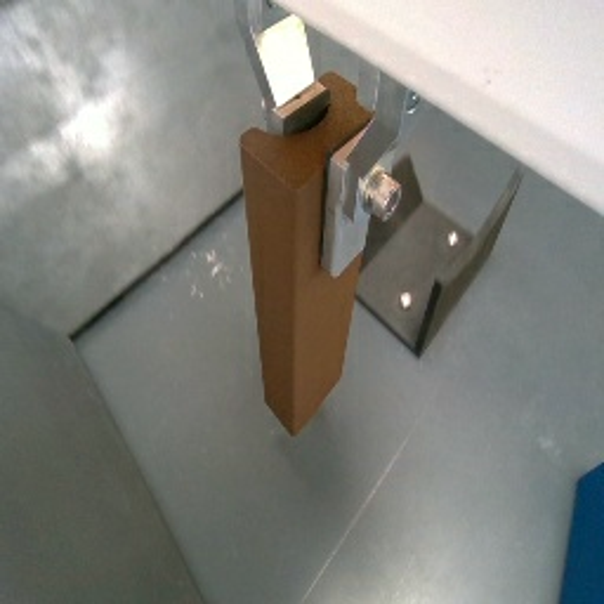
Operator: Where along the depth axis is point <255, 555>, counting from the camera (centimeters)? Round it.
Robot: around 25 cm
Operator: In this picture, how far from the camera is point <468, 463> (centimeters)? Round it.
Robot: around 27 cm
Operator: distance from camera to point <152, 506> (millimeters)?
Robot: around 255 mm
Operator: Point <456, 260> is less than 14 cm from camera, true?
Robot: no
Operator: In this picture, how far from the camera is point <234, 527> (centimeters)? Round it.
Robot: around 26 cm
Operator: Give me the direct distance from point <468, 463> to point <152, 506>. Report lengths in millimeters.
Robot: around 227 mm
